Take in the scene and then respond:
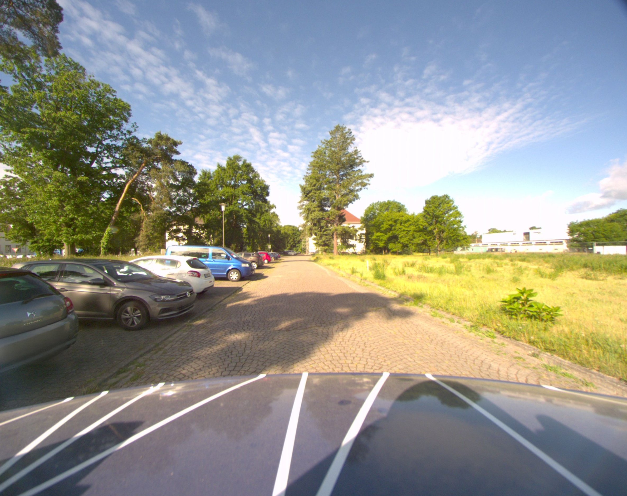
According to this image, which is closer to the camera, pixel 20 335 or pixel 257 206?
pixel 20 335

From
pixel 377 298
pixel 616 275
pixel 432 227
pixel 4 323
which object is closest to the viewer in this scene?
pixel 4 323

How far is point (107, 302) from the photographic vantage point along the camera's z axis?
15.3 feet

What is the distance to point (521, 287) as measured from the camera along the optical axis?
33.1ft

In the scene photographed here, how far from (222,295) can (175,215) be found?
4461 centimetres

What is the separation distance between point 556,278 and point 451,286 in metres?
6.30

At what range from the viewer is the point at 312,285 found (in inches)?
463

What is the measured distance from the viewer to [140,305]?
4698mm

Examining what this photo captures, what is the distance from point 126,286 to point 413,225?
185 feet

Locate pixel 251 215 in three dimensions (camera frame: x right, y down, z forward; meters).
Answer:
(-16.04, -8.31, 61.08)

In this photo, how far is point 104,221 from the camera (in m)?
34.0

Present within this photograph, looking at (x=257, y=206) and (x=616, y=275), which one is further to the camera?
(x=257, y=206)

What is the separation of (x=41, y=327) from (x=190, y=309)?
2917mm

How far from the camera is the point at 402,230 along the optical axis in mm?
54984

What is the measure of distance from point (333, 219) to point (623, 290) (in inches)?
1998

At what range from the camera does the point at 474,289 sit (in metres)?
9.60

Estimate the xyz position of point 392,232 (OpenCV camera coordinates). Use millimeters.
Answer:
(18163, -3555, 56028)

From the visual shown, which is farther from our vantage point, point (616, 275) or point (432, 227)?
point (432, 227)

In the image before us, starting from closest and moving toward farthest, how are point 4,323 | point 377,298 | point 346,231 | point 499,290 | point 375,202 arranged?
1. point 4,323
2. point 377,298
3. point 499,290
4. point 346,231
5. point 375,202

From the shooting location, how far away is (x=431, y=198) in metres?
45.1

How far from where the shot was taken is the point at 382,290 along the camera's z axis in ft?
32.9

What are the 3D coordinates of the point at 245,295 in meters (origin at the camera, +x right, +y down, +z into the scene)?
(-2.77, 1.92, 9.63)

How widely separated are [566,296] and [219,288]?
1342 cm
